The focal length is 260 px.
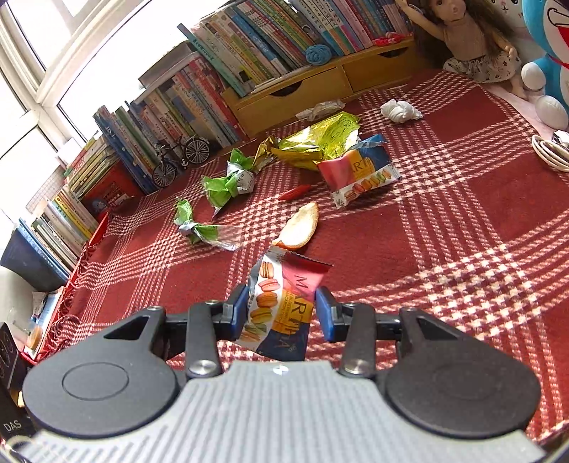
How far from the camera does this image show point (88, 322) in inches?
15.55

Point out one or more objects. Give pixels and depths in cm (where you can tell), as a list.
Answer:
- macaron snack wrapper (281, 306): 13.3 cm
- white cable (549, 151)

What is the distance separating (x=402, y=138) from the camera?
32.1 cm

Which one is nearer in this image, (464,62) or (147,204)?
(464,62)

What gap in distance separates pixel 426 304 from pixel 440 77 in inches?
15.07

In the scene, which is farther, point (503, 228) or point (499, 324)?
point (503, 228)

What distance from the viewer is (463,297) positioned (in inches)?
6.38

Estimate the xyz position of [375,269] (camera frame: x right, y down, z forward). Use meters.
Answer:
(0.082, 0.037, 0.220)

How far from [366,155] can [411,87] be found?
0.780 ft

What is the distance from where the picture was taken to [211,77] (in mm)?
504

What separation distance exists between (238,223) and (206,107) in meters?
0.370

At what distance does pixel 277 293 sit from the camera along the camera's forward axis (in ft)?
0.449

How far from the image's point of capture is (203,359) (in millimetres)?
60

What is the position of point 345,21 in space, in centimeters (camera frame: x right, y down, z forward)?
(12.7, -40.8, 40.1)

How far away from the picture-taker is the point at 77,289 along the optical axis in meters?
0.473

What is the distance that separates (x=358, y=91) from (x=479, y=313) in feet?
1.585

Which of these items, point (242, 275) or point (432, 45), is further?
point (432, 45)

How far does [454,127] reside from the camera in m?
0.282
